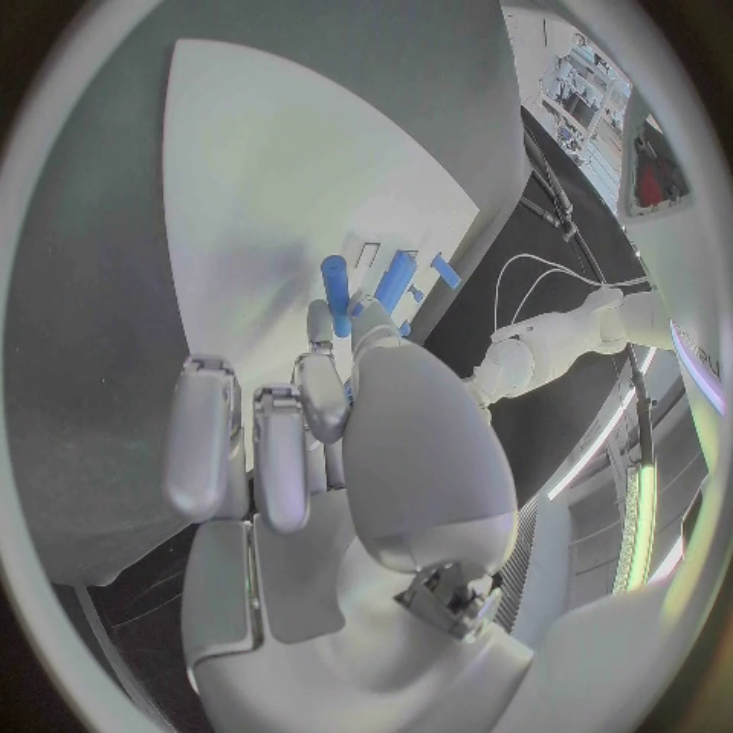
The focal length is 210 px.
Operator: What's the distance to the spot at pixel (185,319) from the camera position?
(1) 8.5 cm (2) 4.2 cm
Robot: (1)
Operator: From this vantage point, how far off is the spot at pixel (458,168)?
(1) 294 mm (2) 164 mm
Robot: (2)
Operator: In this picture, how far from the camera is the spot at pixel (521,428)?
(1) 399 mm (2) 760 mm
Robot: (2)
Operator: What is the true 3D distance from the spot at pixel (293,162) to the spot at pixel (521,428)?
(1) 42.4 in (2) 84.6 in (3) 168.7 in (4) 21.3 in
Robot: (1)
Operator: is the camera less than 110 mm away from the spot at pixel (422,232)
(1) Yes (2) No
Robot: (2)
